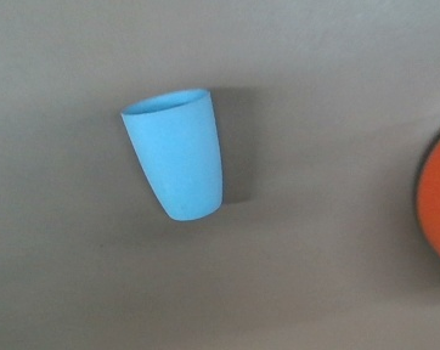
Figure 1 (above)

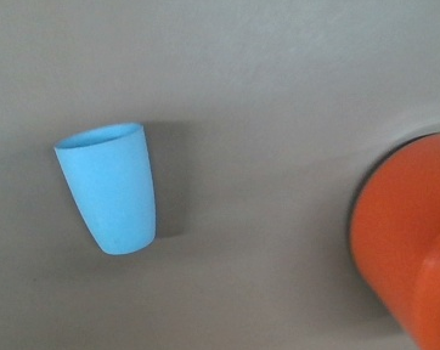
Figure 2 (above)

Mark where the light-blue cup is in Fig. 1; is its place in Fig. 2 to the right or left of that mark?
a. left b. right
a.
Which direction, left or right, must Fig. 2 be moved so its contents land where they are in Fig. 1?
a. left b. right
b.
